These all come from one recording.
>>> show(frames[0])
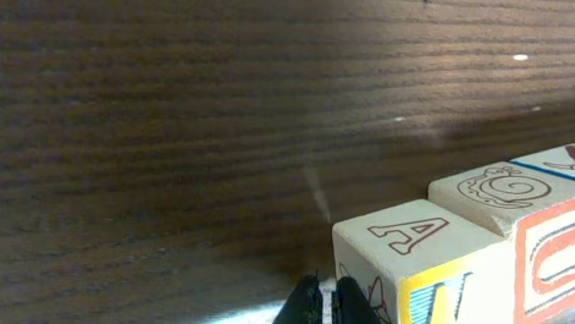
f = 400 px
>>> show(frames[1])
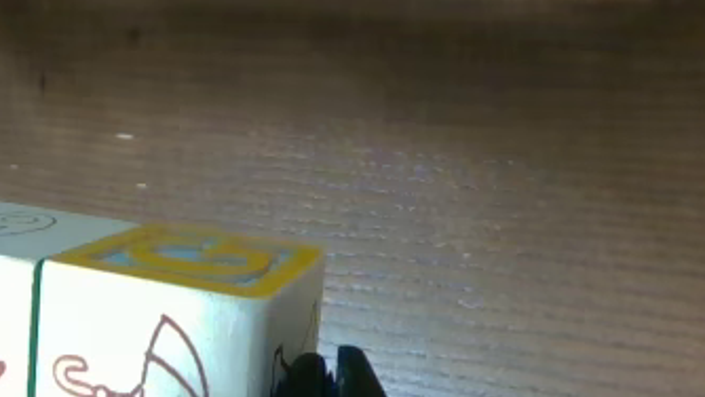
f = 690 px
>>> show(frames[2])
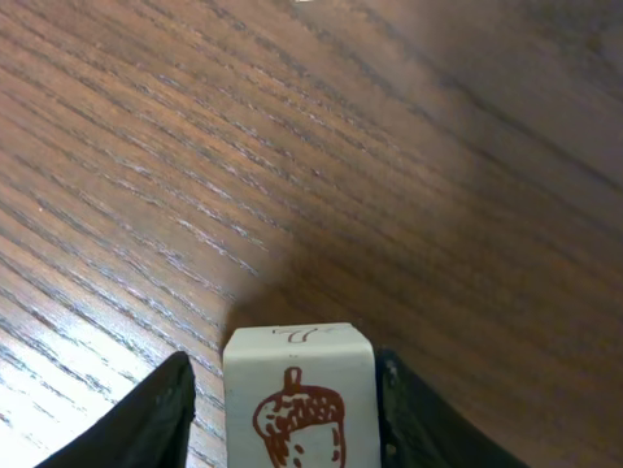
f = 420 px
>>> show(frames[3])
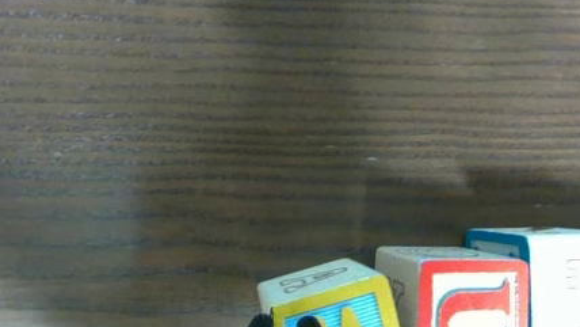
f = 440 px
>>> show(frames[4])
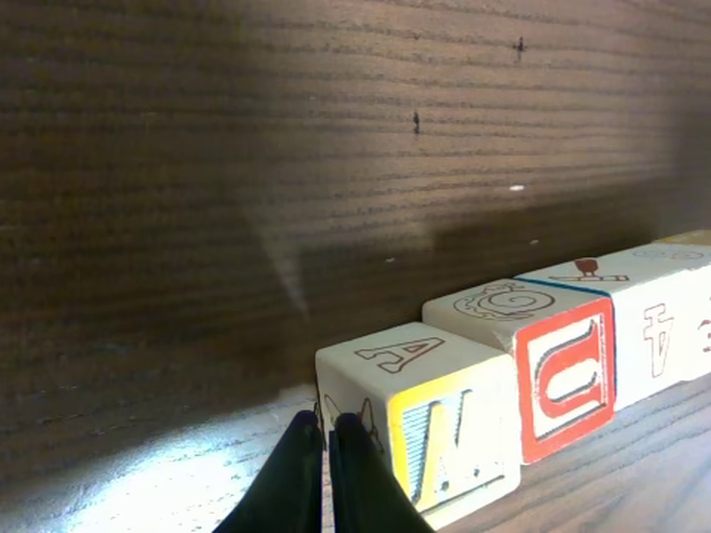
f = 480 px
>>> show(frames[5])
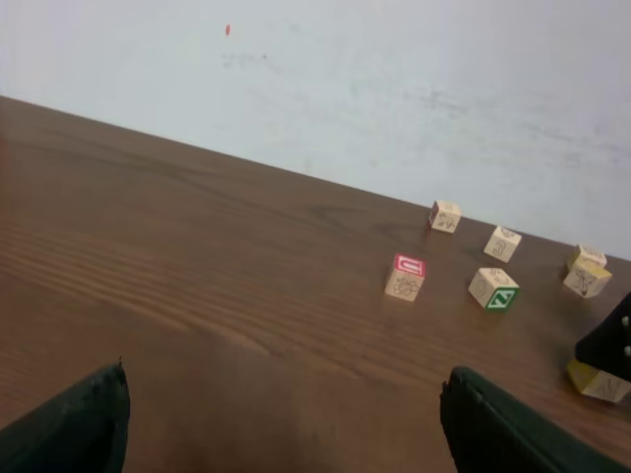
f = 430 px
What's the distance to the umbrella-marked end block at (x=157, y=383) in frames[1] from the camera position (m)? 0.082 m from the camera.
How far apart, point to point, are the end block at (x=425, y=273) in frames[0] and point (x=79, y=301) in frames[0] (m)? I get 0.072 m.
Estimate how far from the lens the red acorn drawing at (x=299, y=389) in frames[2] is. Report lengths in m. Depth: 0.089 m.
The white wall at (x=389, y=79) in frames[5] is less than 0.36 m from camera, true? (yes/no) No.
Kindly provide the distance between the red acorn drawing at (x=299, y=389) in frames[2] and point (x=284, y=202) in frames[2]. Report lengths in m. Roughly 0.049 m.
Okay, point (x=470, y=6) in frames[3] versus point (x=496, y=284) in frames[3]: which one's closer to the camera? Going with point (x=496, y=284) in frames[3].
